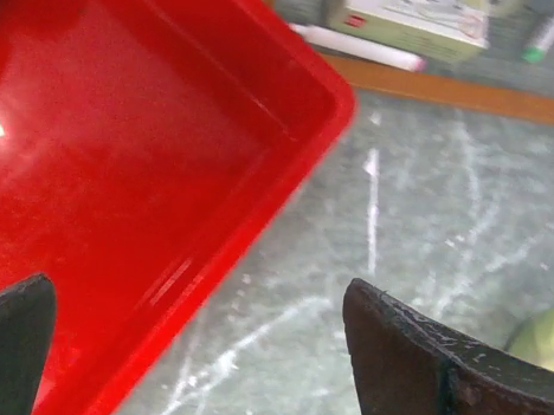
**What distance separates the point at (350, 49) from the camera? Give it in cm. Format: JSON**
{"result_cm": 38.9}

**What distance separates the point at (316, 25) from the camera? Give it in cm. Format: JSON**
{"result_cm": 38.6}

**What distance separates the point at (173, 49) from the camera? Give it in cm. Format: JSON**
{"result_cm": 36.9}

